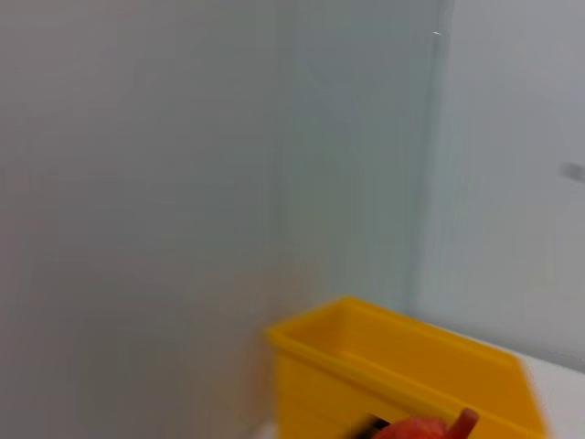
1. How much farther than pixel (x=120, y=311) is pixel (x=474, y=252) from the camera (cm)?
approx. 44.9 cm
2. Can you see whether pixel (x=449, y=192) or pixel (x=205, y=346) is farther from the camera?
pixel (x=449, y=192)
3. What's the camera depth reading for pixel (x=283, y=151) (cm)?
approx. 51.4 cm
4. how far behind pixel (x=233, y=22), depth-wise, is pixel (x=305, y=67) (cm)?
approx. 9.3 cm
5. Let me check the distance from pixel (x=449, y=192) to pixel (x=305, y=67). Use cm.
approx. 40.2 cm
6. For the log: distance between pixel (x=120, y=311) and pixel (x=474, y=252) (cm)?
approx. 59.9 cm
